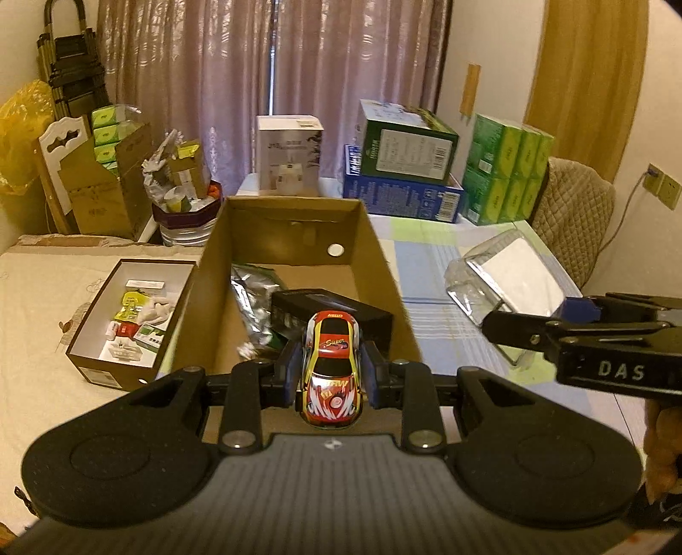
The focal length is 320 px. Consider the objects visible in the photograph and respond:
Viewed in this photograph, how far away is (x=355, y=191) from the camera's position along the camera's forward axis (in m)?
0.681

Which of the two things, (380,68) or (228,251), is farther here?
(380,68)

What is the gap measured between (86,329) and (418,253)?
30.46 inches

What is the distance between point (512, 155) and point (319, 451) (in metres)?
0.782

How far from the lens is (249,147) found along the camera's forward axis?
1.587 meters

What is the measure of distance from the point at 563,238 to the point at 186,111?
1841mm

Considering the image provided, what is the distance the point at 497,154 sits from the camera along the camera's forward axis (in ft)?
2.033

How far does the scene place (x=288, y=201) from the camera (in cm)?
47.2

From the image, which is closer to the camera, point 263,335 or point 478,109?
point 263,335

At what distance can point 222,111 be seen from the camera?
1.459 metres

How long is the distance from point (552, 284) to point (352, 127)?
1.569m

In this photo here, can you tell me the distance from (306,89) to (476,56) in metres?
0.849

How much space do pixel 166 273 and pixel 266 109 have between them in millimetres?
1060

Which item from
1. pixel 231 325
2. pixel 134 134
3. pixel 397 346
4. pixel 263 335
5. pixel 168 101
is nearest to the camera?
pixel 397 346

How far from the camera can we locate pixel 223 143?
61.58 inches

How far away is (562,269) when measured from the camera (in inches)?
24.74

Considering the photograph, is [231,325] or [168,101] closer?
[231,325]

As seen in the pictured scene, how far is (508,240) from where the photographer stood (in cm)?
19.1

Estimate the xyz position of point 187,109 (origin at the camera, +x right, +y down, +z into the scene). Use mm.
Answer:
(-781, -861, 1432)

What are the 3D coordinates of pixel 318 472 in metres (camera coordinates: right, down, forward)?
(-0.003, 0.038, 0.051)

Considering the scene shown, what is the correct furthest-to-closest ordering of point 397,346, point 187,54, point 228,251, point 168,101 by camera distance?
point 168,101 → point 187,54 → point 228,251 → point 397,346

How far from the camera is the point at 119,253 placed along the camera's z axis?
94.0 cm

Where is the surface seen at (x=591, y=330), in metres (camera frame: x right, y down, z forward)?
(0.112, 0.026, 0.101)
